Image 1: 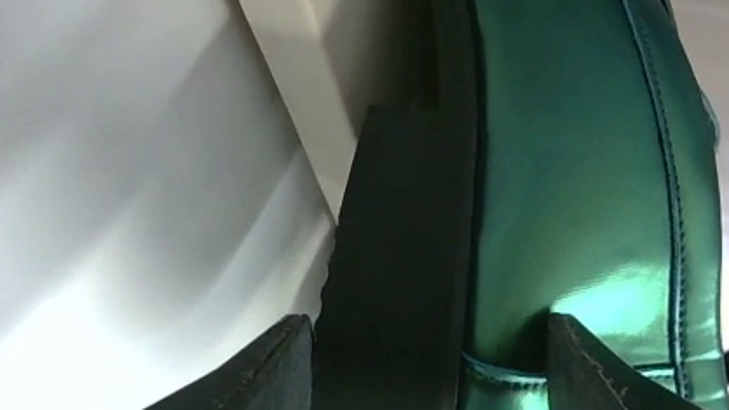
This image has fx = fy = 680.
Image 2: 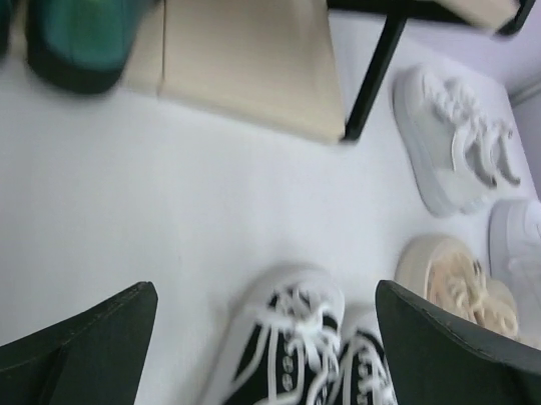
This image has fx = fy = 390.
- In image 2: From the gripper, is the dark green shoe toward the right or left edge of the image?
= left
